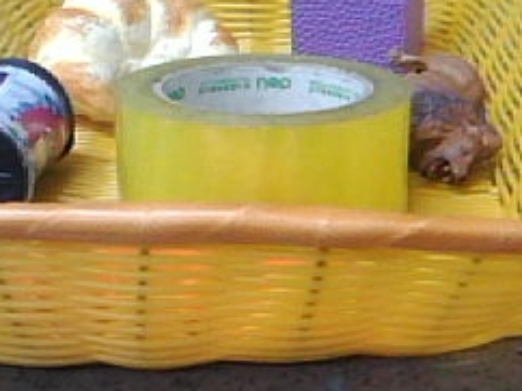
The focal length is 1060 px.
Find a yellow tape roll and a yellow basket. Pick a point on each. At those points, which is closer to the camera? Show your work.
Yellow tape roll: pixel (240, 128), depth ~ 34.2 cm
Yellow basket: pixel (72, 277), depth ~ 27.0 cm
Compare the depths: 27.0 < 34.2
Answer: yellow basket
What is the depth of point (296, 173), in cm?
34.8
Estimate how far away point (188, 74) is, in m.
0.416
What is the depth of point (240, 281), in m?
0.274
